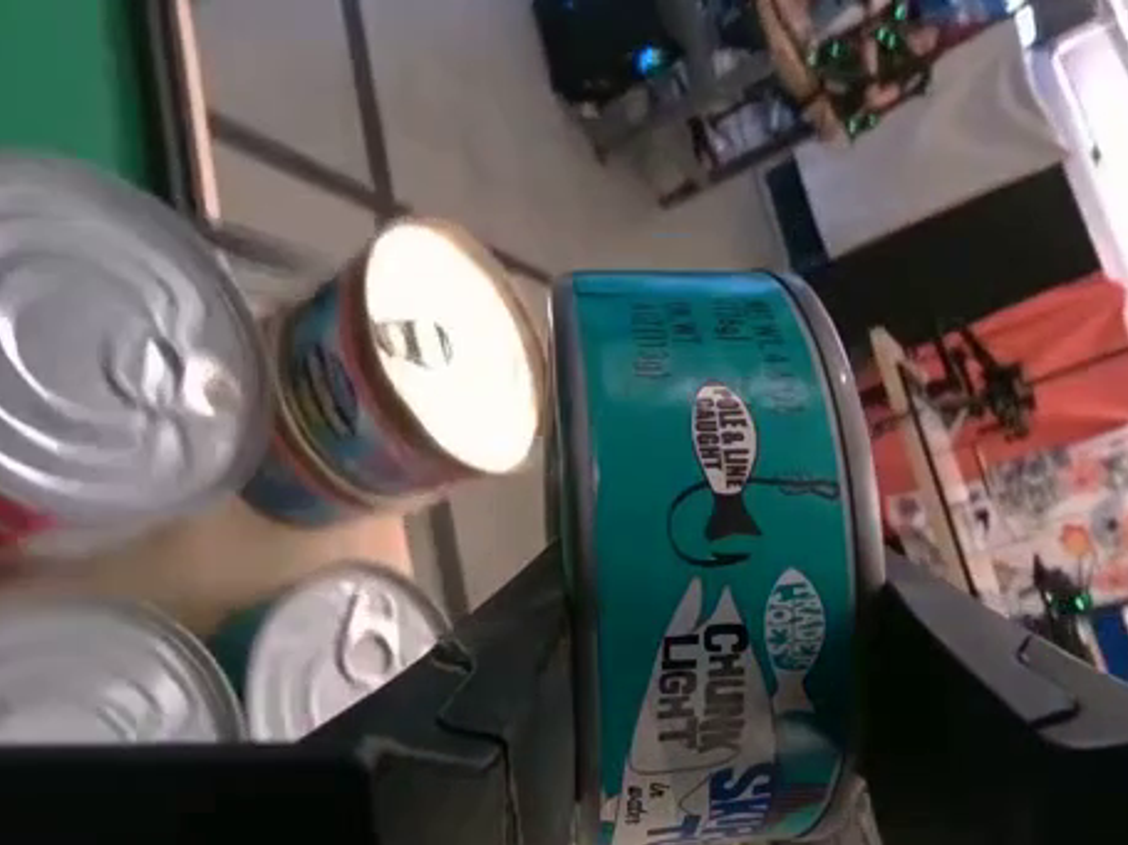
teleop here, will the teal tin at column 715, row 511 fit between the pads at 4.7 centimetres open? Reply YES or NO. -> YES
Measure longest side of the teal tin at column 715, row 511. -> 6.9 centimetres
